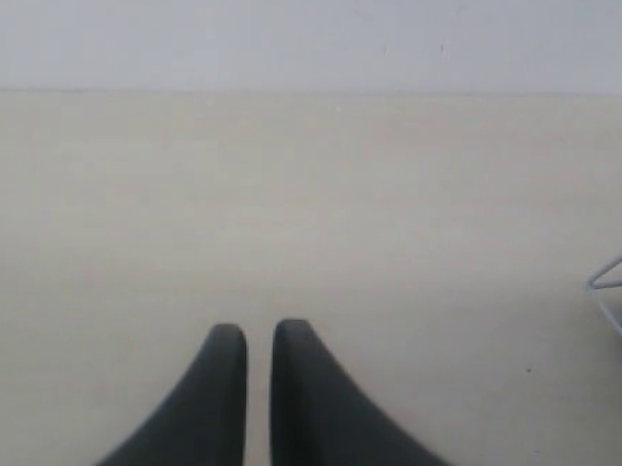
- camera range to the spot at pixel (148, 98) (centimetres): 66.6
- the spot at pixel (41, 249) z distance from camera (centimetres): 45.6
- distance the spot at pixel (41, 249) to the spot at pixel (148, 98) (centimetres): 25.6
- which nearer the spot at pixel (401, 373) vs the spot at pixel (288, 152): spot at pixel (401, 373)
